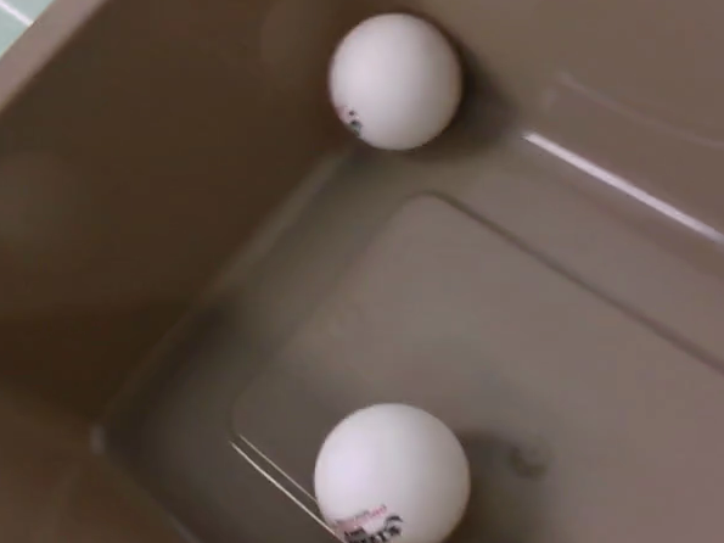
Is the ball at (394, 76) small enough across to fit a 0.67 inches opening? no
What depth would a depth sensor at the camera report for the ball at (394, 76) in inches? No need to be exact. 13
